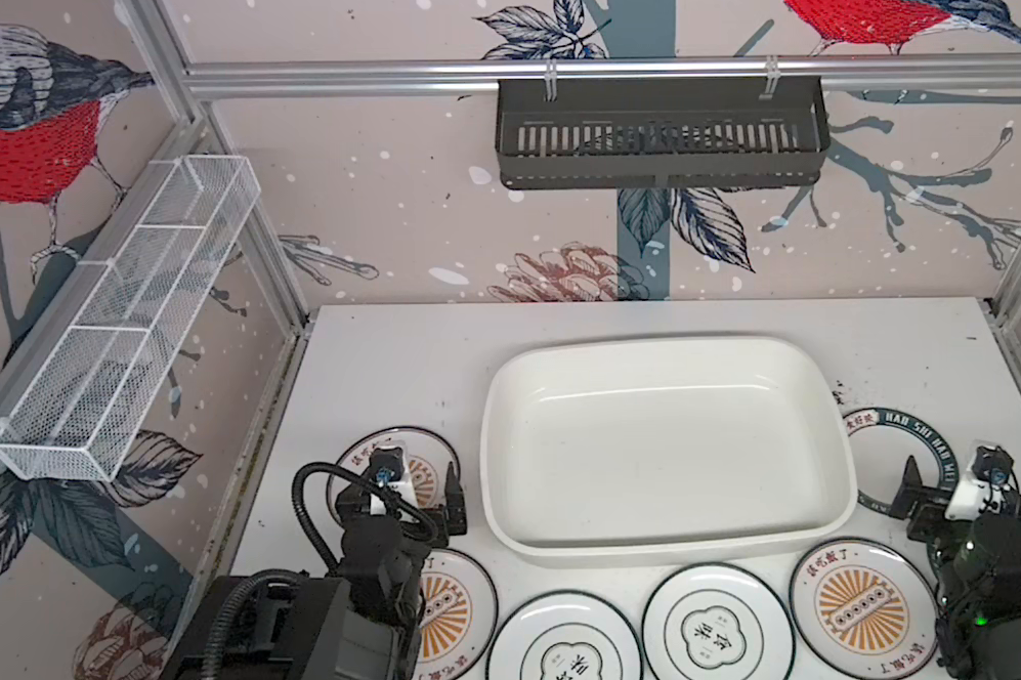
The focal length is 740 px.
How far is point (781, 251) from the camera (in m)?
1.21
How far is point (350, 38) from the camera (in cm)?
92.4
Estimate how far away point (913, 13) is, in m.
0.92
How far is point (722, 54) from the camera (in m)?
0.96
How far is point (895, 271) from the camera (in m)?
1.23
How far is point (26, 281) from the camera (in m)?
0.73
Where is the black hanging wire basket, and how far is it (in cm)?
(551, 133), 95.4 cm
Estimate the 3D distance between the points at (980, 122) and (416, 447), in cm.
90.5
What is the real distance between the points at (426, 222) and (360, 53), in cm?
27.3
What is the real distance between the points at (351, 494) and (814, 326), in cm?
75.1
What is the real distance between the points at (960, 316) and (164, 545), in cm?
121.3
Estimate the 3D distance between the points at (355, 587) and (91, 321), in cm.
38.7
